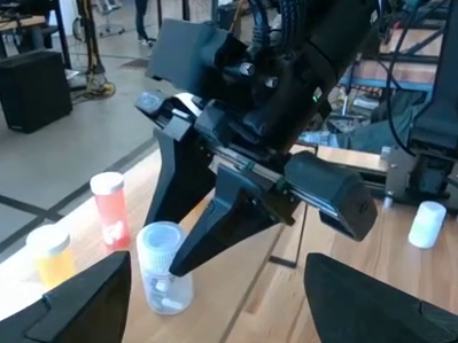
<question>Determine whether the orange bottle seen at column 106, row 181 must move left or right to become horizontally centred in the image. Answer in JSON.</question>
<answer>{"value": "right"}</answer>
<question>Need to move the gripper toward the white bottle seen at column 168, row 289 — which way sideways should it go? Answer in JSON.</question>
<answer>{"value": "left"}</answer>
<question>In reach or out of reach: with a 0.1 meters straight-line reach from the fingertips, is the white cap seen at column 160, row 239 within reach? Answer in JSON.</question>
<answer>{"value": false}</answer>
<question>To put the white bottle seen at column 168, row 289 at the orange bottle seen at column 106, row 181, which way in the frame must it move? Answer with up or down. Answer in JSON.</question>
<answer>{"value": "up"}</answer>
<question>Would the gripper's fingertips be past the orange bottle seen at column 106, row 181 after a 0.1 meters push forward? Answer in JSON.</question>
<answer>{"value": false}</answer>
